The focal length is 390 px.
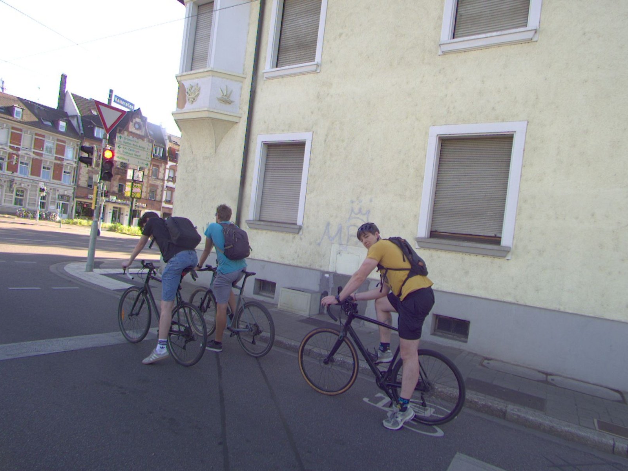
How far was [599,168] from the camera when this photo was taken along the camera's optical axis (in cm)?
547

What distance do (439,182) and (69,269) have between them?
958cm

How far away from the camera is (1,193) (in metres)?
48.9

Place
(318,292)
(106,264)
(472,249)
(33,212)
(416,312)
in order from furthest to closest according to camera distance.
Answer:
(33,212)
(106,264)
(318,292)
(472,249)
(416,312)

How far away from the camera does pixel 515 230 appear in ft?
19.6

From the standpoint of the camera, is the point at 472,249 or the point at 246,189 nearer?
the point at 472,249

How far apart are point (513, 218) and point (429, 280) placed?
3171 millimetres

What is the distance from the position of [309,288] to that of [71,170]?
193ft

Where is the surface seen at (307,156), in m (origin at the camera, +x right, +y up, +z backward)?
(-0.13, 1.58, -8.15)

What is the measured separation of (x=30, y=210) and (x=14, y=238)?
42.0m

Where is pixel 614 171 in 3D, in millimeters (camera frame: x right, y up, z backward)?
(4238, 874, -5373)

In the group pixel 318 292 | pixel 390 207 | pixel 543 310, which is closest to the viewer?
pixel 543 310

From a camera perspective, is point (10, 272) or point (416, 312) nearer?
point (416, 312)

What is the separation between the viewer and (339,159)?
25.4 feet

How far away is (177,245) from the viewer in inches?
172

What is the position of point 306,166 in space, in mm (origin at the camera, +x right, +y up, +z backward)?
(-152, 1388, -8184)

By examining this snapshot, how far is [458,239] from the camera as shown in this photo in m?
6.60

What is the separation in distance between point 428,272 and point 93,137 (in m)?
64.4

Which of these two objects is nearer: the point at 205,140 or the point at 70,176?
the point at 205,140

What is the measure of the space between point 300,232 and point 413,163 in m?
2.67

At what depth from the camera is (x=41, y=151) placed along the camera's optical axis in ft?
171

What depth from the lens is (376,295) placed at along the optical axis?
3993 millimetres

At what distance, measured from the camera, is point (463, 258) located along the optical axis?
20.9 ft
